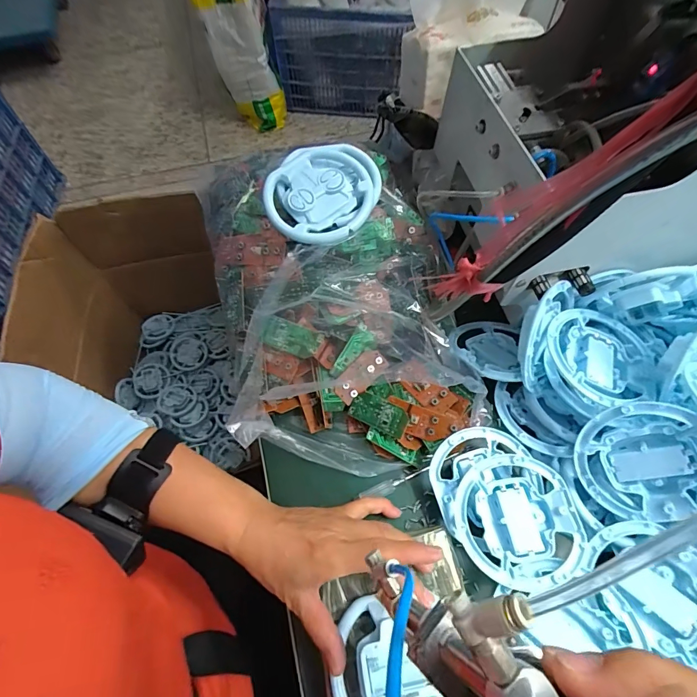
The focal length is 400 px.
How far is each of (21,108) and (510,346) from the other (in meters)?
2.241

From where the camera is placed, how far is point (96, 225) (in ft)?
2.945

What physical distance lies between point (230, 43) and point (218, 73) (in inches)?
8.16

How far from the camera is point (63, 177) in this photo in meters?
1.530

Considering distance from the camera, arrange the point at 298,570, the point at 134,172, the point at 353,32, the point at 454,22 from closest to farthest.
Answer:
1. the point at 298,570
2. the point at 454,22
3. the point at 353,32
4. the point at 134,172

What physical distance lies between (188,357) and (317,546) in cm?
98.8

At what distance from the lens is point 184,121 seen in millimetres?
1686

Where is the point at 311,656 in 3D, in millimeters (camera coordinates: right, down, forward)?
(-30, 252, 325)

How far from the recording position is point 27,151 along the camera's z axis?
4.444 feet

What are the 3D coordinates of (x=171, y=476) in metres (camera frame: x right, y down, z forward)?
(-0.142, 0.102, 0.317)

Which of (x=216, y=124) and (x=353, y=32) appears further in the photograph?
(x=216, y=124)

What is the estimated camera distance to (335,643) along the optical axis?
289mm

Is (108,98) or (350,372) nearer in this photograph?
(350,372)

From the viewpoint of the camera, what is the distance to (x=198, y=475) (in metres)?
0.333

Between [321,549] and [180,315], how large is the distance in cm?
110.6

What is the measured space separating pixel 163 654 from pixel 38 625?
10.9 cm

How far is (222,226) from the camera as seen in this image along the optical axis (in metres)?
0.431

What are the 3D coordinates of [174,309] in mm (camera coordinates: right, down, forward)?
(-535, -118, 1222)

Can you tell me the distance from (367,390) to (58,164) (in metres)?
1.780

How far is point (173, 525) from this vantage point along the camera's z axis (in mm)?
318

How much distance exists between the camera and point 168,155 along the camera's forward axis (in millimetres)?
1591

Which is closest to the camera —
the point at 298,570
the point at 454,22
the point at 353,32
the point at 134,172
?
the point at 298,570

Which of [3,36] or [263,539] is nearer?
[263,539]
